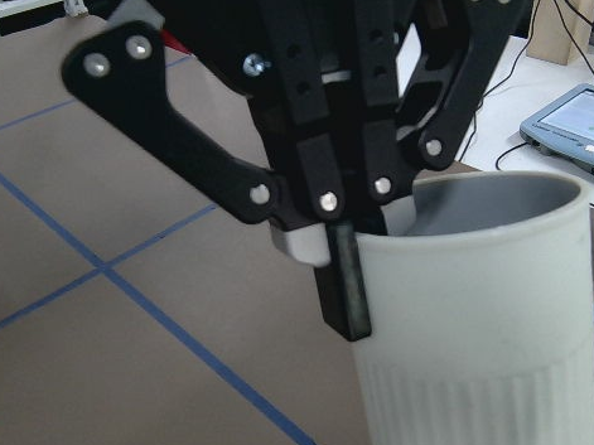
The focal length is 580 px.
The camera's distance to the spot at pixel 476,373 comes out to 16.3cm.
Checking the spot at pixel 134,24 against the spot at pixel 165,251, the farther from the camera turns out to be the spot at pixel 165,251.
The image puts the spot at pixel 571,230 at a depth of 15.6cm.
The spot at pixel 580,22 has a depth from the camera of 113.1cm.
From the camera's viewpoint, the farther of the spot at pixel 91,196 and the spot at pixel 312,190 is the spot at pixel 91,196.
